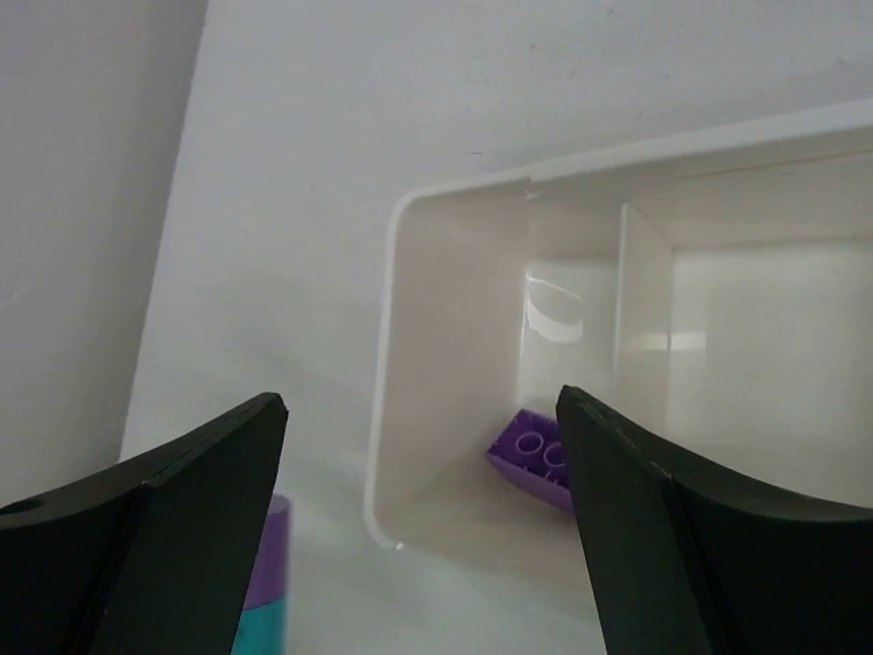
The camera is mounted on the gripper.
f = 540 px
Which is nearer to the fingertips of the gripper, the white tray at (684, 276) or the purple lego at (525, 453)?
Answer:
Closest is the purple lego.
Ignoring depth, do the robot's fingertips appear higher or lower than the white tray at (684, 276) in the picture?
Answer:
The robot's fingertips are lower in the picture.
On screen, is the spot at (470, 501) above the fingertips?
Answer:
No.
